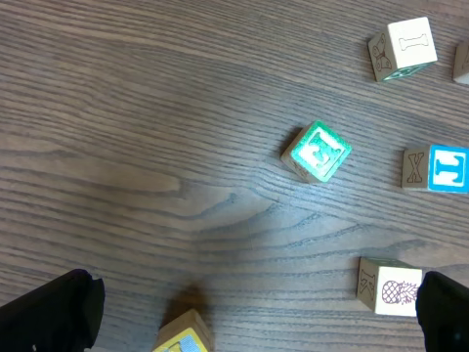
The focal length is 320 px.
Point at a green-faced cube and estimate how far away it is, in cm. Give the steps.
Position in the image: (319, 151)
Opposite edges: (296, 137), (336, 169)
Size in the image = √((336 - 296)² + (169 - 137)²) = 51 px
Real size ≈ 3.3 cm
Distance = focal length × real size / size in the image = 320 × 3.3 / 51 = 20.7 cm
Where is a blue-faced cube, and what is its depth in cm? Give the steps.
Position in the image: (436, 164)
Opposite edges: (435, 191), (438, 146)
Size in the image = √((438 - 435)² + (191 - 146)²) = 45 px
Real size ≈ 3.0 cm
Distance = focal length × real size / size in the image = 320 × 3.0 / 45 = 21.3 cm
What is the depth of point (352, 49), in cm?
24.0
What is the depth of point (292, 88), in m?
0.234
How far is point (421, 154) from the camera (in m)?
0.219
